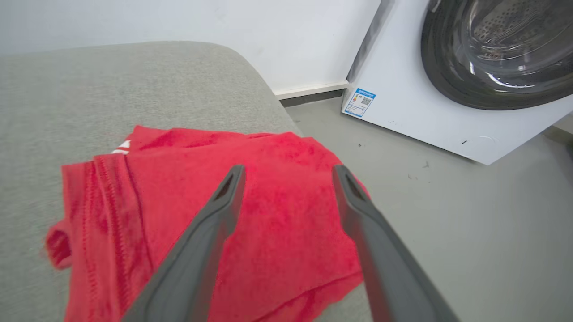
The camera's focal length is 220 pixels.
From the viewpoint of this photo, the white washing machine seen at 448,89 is 0.661 m away.
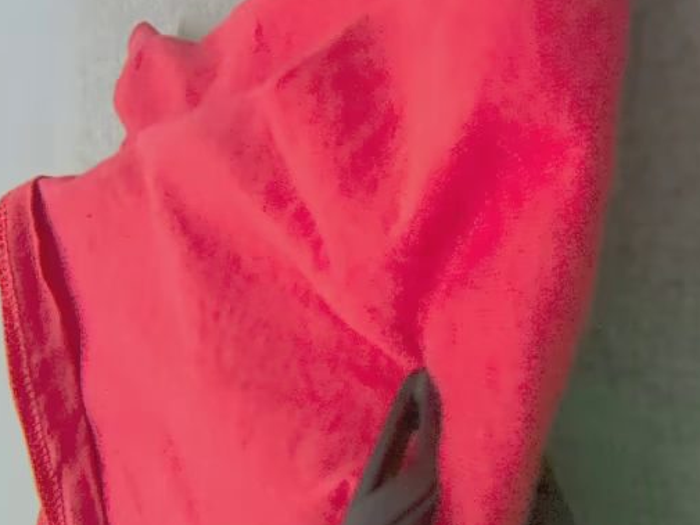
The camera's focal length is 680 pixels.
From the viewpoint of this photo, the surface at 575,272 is 0.075 m away.
